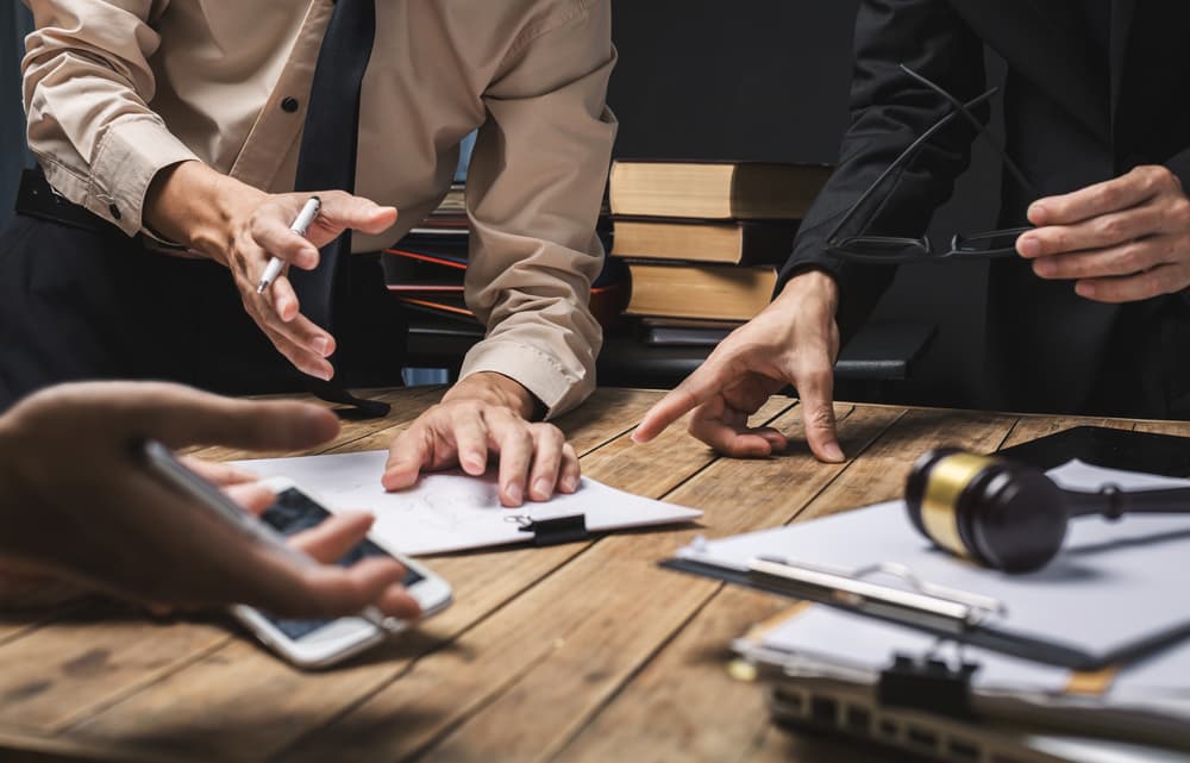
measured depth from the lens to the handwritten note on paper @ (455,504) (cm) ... 96.9
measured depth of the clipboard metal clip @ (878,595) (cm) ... 74.4
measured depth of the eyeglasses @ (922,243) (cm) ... 115.1
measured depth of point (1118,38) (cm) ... 124.7
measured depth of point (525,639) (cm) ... 78.8
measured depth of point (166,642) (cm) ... 77.9
